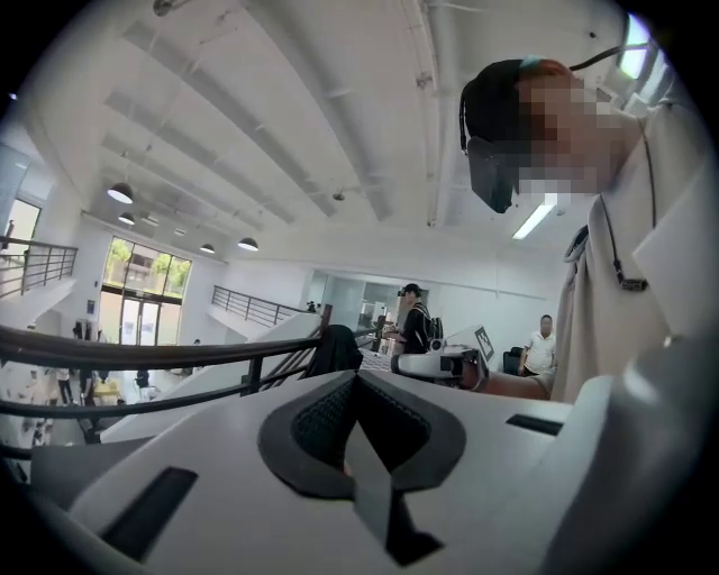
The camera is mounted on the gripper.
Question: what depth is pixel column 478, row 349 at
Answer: It's about 204 mm away.

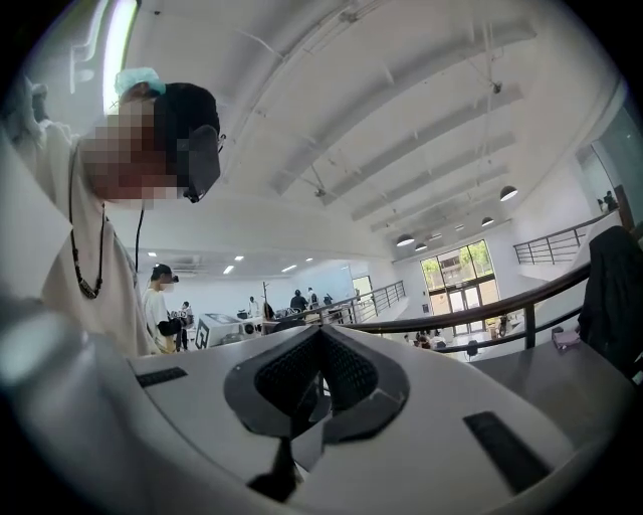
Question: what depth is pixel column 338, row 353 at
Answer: It's about 90 mm away.

